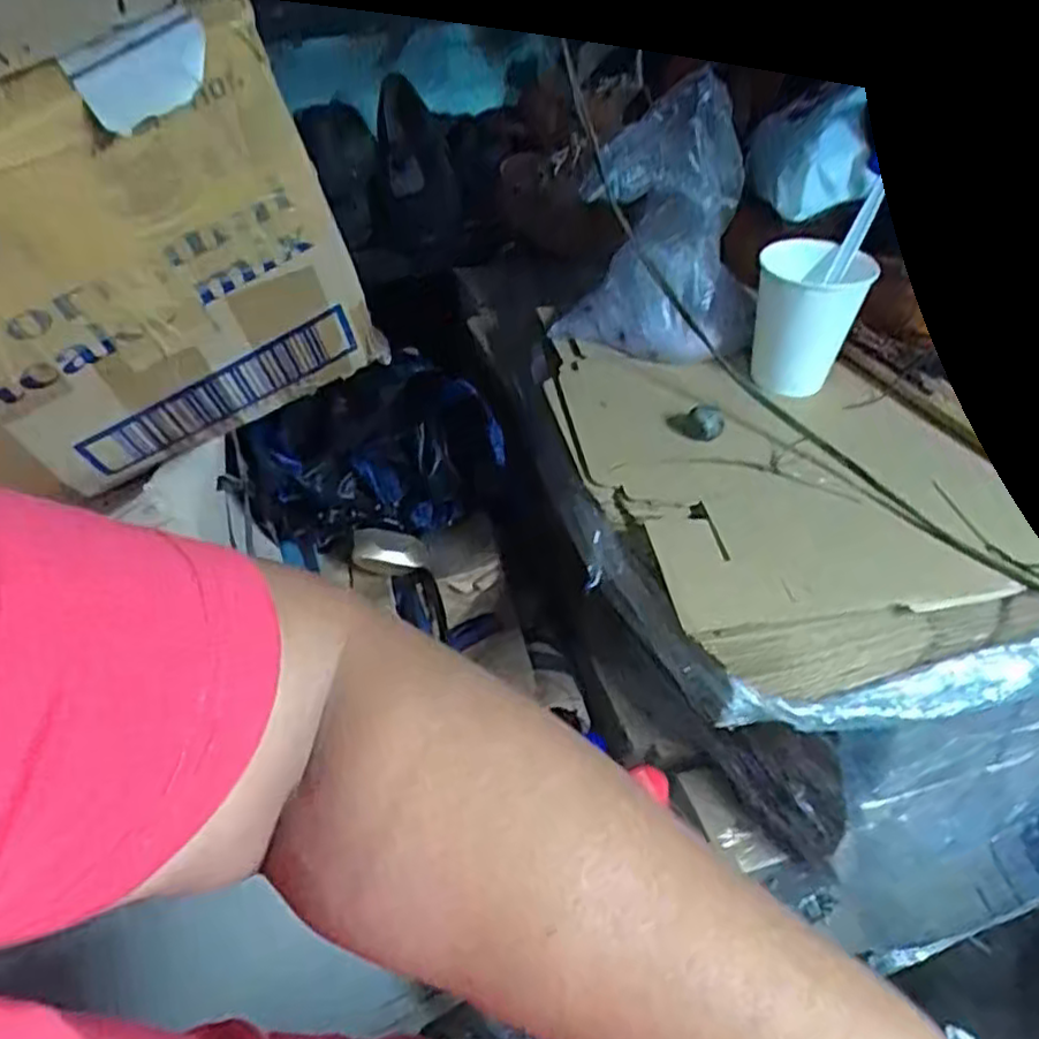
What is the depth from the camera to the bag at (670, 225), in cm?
55.4
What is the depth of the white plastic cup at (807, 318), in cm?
54.5
